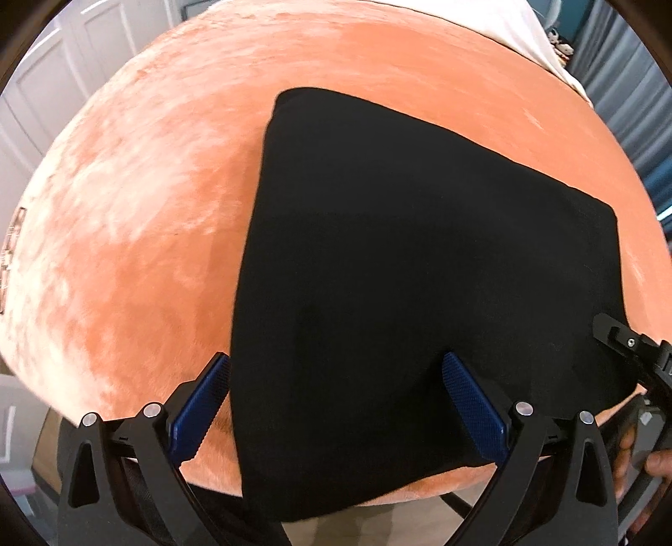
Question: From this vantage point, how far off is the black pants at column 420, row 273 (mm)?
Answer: ~125 millimeters

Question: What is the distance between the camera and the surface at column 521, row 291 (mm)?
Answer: ~130 millimeters

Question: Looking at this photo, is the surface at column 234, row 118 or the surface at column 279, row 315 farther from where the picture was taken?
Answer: The surface at column 234, row 118

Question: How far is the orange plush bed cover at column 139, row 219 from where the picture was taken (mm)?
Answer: ~140 millimeters

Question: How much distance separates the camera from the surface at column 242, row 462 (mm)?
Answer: ~95 millimeters

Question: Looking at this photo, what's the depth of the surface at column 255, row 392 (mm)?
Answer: ~104 millimeters

